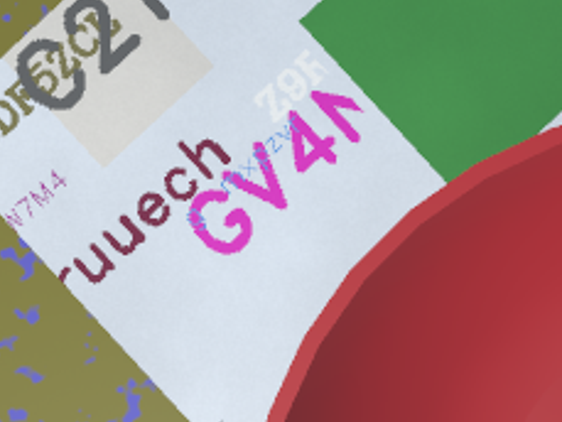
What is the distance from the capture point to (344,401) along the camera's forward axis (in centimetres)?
18.3

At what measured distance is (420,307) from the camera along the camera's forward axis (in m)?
0.186

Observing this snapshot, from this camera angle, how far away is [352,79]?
218 millimetres

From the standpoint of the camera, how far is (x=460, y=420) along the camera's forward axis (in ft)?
0.673

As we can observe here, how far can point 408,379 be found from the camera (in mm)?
195

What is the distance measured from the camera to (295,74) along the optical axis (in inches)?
8.66

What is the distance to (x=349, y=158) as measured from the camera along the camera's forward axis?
218mm

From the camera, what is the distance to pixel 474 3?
0.697ft
